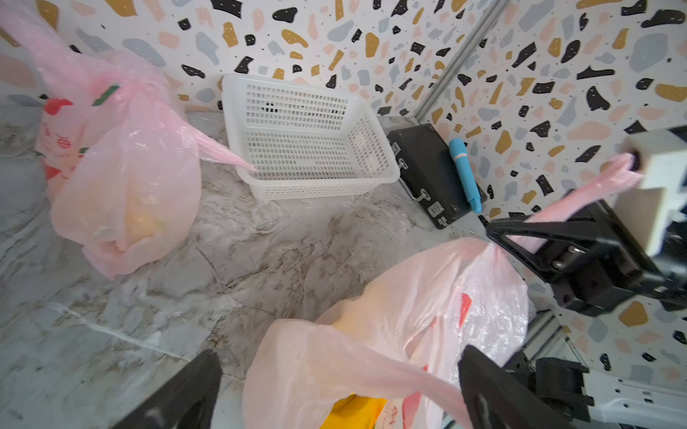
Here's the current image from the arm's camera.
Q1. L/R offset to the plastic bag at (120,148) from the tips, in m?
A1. 0.238 metres left

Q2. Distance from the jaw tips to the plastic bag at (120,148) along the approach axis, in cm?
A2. 20.6 centimetres

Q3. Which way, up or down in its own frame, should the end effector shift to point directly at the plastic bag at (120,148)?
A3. up

